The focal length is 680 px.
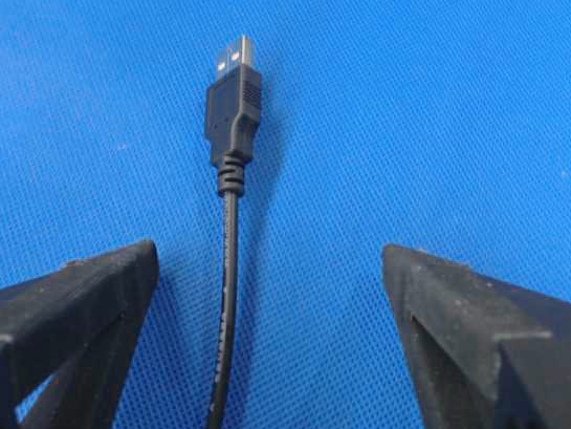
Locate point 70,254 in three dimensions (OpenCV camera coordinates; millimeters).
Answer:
(-52, 10, 164)

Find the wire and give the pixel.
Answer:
[226, 301]

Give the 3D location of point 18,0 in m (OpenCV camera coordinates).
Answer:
(-0.077, -0.062, 0.197)

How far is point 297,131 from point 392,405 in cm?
7.6

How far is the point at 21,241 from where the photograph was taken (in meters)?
0.164

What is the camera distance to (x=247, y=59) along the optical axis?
0.178 meters

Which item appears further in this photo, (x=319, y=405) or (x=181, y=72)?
(x=181, y=72)

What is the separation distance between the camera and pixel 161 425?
148 millimetres

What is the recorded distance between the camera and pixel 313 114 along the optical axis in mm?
188

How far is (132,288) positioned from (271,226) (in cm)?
4.3

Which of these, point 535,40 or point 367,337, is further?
point 535,40

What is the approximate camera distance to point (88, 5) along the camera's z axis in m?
0.198

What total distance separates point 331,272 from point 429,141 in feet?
0.159

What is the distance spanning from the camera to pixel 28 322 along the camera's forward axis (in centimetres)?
10.2

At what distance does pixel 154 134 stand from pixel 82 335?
74 millimetres

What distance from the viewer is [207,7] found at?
0.202 meters

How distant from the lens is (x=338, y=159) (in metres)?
0.182

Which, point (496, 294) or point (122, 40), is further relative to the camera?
point (122, 40)

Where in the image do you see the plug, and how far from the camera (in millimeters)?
[235,101], 170 millimeters
